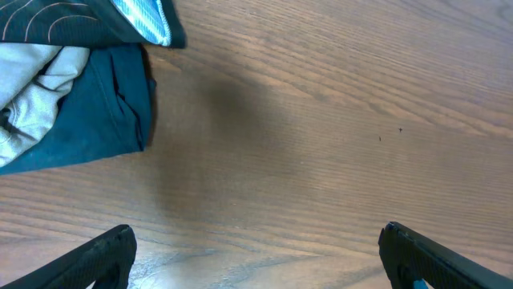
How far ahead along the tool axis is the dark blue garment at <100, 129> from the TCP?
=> ~0.129 meters
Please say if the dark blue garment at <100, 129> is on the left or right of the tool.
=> left
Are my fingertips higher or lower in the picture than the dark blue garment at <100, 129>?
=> lower
